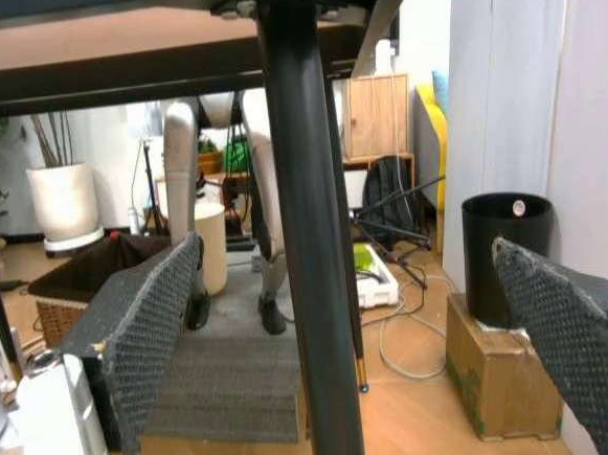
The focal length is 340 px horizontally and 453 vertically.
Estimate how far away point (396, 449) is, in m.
0.898
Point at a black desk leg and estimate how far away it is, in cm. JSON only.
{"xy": [287, 22], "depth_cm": 24.9}
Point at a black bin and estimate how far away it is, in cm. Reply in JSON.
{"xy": [522, 222], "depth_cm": 82.7}
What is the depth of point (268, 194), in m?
0.995
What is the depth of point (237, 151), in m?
2.222
